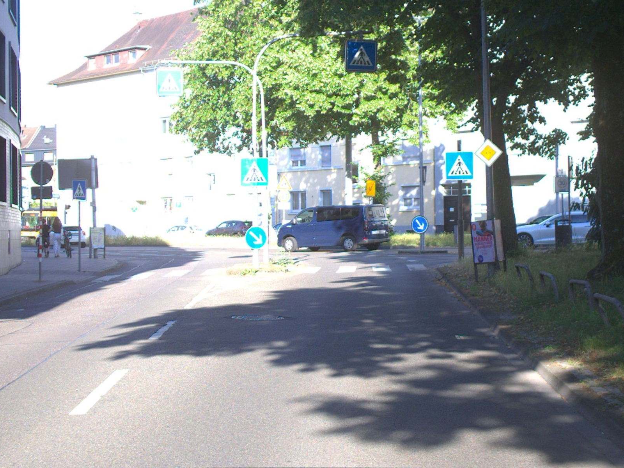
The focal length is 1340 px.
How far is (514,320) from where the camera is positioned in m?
18.3

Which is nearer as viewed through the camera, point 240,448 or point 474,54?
point 240,448

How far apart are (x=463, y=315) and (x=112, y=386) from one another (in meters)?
9.79

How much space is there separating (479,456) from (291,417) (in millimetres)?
2068

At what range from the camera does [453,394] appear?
38.3ft

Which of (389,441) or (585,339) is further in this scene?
(585,339)

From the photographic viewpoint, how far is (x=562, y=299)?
20.0 meters

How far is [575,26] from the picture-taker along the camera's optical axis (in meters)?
20.8

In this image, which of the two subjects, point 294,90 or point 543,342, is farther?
point 294,90

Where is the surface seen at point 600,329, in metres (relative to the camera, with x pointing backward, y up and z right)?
(-15.10, -1.07, 3.24)

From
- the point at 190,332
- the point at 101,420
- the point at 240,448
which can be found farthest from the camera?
the point at 190,332

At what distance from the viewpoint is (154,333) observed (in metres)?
16.9

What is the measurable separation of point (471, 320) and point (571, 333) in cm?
453

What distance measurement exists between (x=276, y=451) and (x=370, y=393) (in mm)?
3066

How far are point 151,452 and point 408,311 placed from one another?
13253 mm

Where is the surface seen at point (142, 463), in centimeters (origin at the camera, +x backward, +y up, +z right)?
(-812, -139, -103)

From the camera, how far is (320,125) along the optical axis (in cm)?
7239

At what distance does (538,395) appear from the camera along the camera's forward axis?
11599mm

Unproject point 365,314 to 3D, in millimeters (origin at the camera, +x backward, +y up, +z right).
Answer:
(-20722, -1233, 826)

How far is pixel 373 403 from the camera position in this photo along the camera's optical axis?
10959mm

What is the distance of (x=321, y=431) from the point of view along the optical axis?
9.44m

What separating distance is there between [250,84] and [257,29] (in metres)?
2.74

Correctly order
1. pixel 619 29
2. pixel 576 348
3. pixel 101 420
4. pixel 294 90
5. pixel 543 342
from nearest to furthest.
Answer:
pixel 101 420 < pixel 576 348 < pixel 543 342 < pixel 619 29 < pixel 294 90
